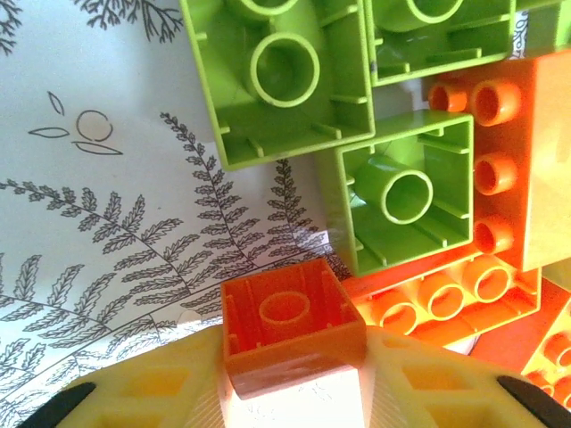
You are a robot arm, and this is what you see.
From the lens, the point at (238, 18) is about 2.7 inches away.
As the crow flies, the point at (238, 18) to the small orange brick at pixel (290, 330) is 2.8 inches.
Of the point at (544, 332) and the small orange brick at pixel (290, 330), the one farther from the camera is the point at (544, 332).
